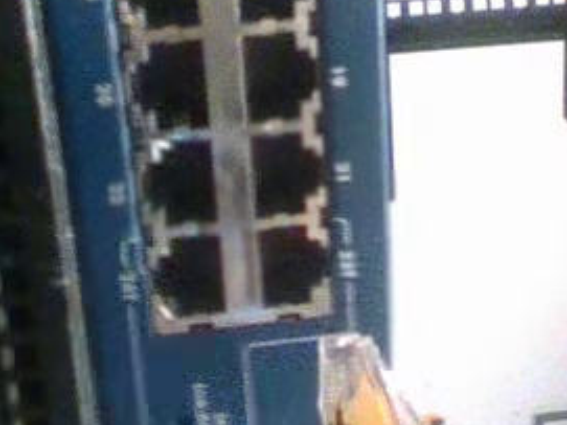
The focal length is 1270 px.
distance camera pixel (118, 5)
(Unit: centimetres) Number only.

16.7

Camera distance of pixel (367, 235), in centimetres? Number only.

18.4

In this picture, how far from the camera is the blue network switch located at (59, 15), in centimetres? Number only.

16.6

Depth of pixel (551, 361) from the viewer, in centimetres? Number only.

441.7

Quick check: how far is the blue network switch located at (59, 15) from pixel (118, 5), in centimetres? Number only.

0.7

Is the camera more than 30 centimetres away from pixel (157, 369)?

no

